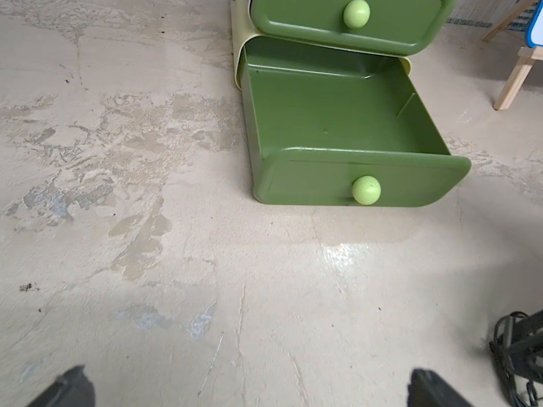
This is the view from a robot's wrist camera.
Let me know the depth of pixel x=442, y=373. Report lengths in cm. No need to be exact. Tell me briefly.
27 cm.

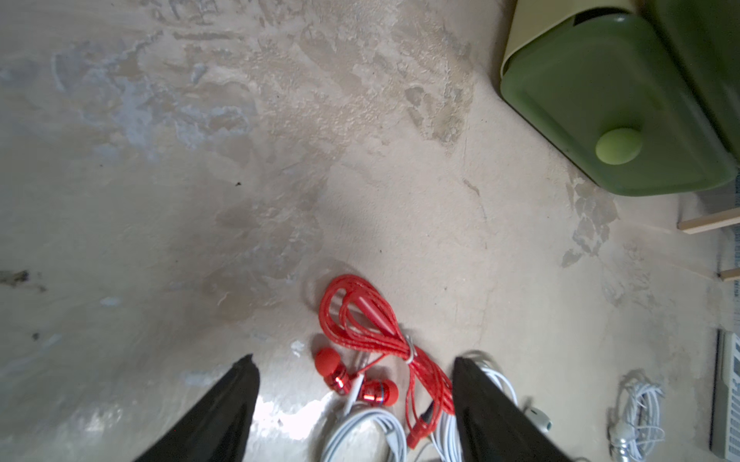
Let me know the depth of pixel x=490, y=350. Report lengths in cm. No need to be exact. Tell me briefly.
18 cm.

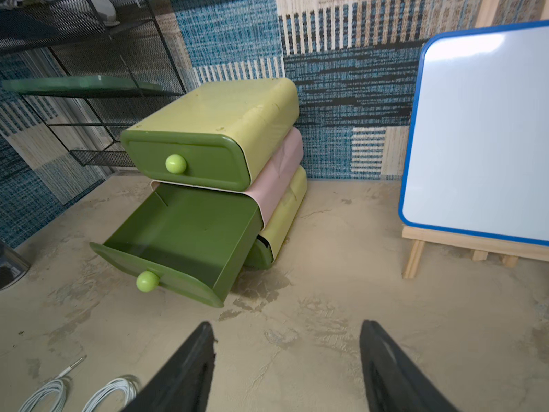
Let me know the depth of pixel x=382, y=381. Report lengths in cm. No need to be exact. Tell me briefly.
8 cm.

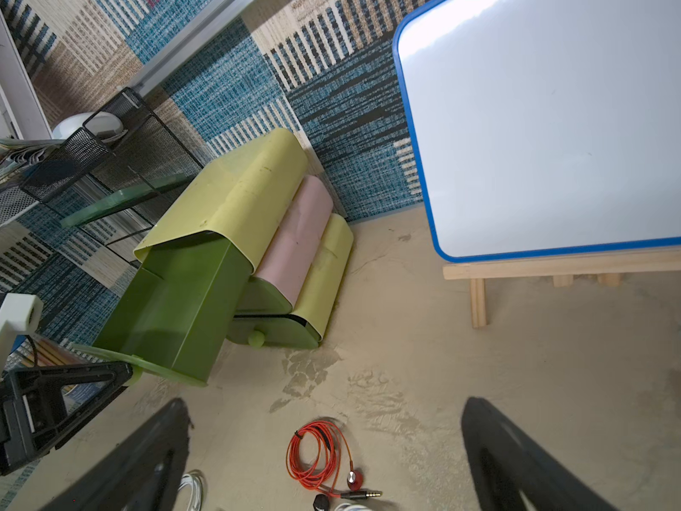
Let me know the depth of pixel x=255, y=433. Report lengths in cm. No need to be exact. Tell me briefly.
38 cm.

